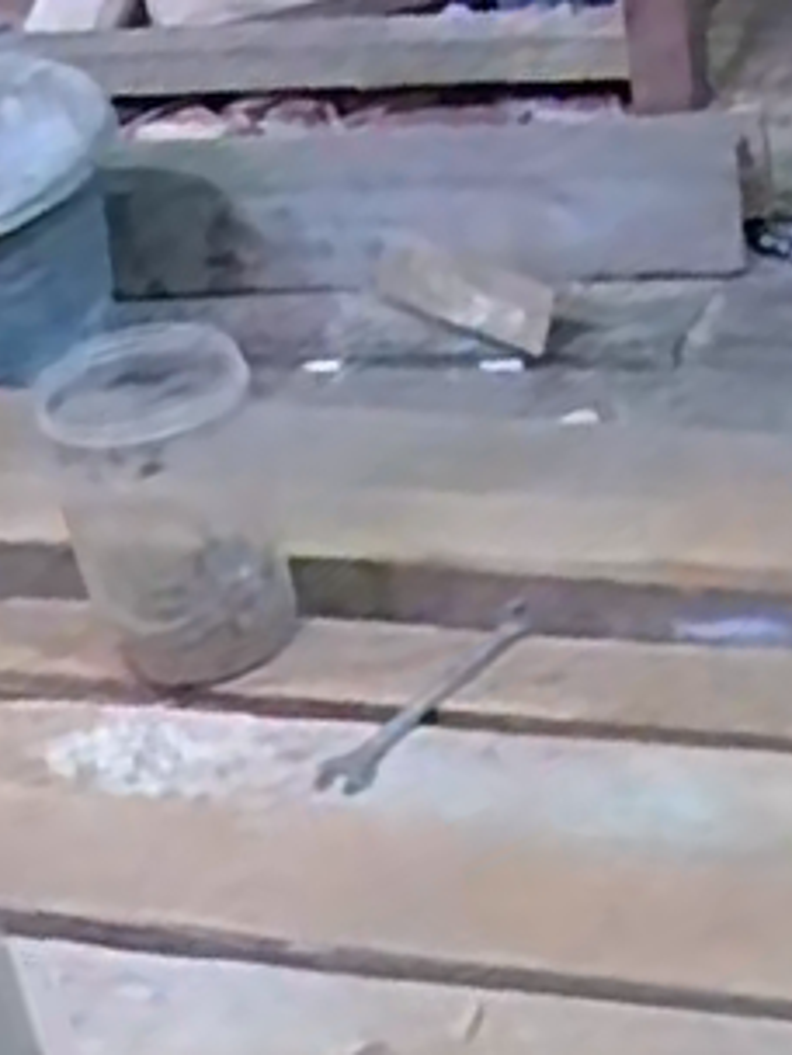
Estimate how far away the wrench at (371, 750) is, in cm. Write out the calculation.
Edges: (317, 791), (528, 612)
Physical size parallel to the image plane ≈ 13.3 cm
Size in pixels = √((528 - 317)² + (791 - 612)²) = 277 px
Focal length ≈ 1930 px
Distance = focal length × physical size / size in pixels = 1930 × 13.3 / 277 = 92.7 cm
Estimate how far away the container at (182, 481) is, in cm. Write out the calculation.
Edges: (125, 327), (212, 683)
Physical size parallel to the image plane ≈ 18.0 cm
Size in pixels = √((212 - 125)² + (683 - 327)²) = 366 px
Distance = focal length × physical size / size in pixels = 1930 × 18.0 / 366 = 94.9 cm
